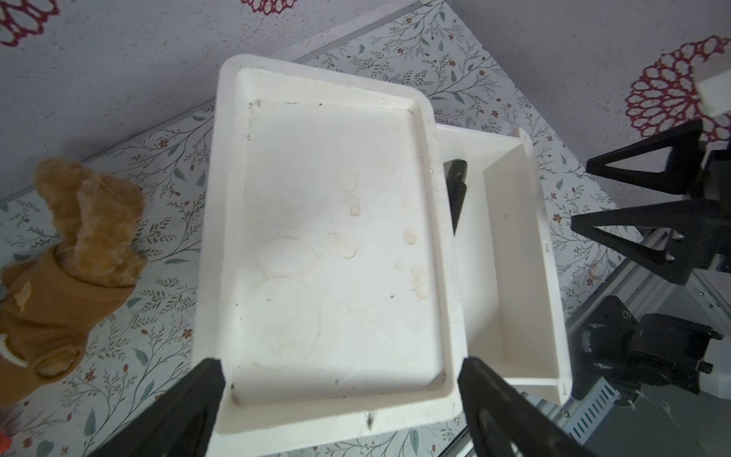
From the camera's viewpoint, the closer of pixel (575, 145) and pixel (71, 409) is pixel (71, 409).
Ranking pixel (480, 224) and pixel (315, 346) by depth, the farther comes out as pixel (480, 224).
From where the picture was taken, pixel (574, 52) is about 0.545 meters away.
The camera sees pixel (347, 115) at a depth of 0.245 meters.
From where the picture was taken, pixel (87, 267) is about 0.324 meters away.
